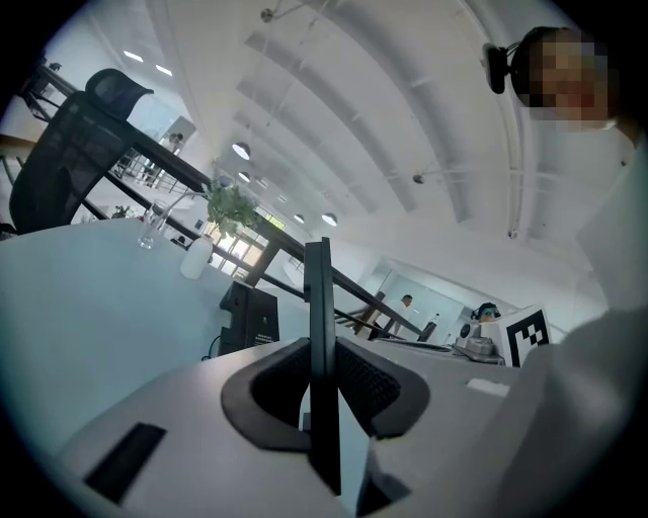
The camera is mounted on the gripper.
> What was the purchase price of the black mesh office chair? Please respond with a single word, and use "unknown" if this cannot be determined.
Unknown
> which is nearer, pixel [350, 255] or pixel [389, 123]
Pixel [389, 123].
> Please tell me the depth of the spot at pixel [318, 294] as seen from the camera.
About 0.11 meters.
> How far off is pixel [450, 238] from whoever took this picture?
Close to 2.84 meters.
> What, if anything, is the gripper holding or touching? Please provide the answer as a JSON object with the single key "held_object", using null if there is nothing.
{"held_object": "thin, flat, dark object"}
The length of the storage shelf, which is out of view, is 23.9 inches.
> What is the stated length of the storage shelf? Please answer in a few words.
23.9 inches
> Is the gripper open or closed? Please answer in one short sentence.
The gripper appears to be closed.
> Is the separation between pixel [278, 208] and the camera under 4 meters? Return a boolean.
false
